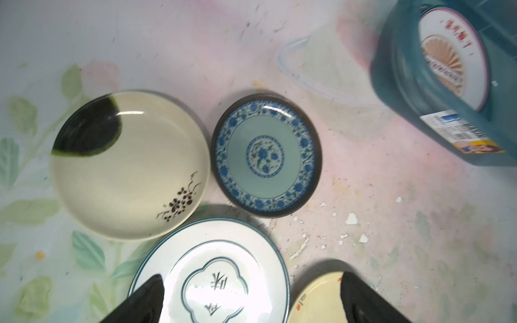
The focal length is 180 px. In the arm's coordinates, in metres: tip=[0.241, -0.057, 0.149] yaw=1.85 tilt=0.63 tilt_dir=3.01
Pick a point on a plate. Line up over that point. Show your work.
Plate: at (130, 162)
Spot straight below the gripper: (222, 228)
Gap right in the image ~ -0.104 m
Gap up in the image ~ 0.075 m
Image right, in the arm's axes = (cos(yaw), sin(yaw)) = (cos(1.85), sin(1.85)) = (-0.276, 0.961)
Image up, in the arm's axes = (-sin(yaw), cos(yaw)) = (-0.961, -0.276)
Move = gap right * image right + gap up * image up = -0.104 * (-0.276, 0.961) + 0.075 * (-0.961, -0.276) = (-0.043, -0.121) m
New position = tip + move = (0.241, -0.057) + (-0.043, -0.121) = (0.198, -0.178) m
Distance to move = sqrt((-0.043)**2 + (-0.121)**2) = 0.128 m
Lined up before the move (within 0.02 m)? 0.128 >= 0.02, so no
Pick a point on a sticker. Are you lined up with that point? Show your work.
Sticker: at (458, 131)
Spot straight below the gripper: (222, 228)
Gap right in the image ~ 0.345 m
Gap up in the image ~ 0.125 m
Image right, in the arm's axes = (cos(yaw), sin(yaw)) = (cos(1.85), sin(1.85)) = (-0.276, 0.961)
Image up, in the arm's axes = (-sin(yaw), cos(yaw)) = (-0.961, -0.276)
Move = gap right * image right + gap up * image up = 0.345 * (-0.276, 0.961) + 0.125 * (-0.961, -0.276) = (-0.215, 0.297) m
New position = tip + move = (0.241, -0.057) + (-0.215, 0.297) = (0.026, 0.240) m
Distance to move = sqrt((-0.215)**2 + 0.297**2) = 0.367 m
Lined up (within 0.02 m)? 0.367 >= 0.02, so no
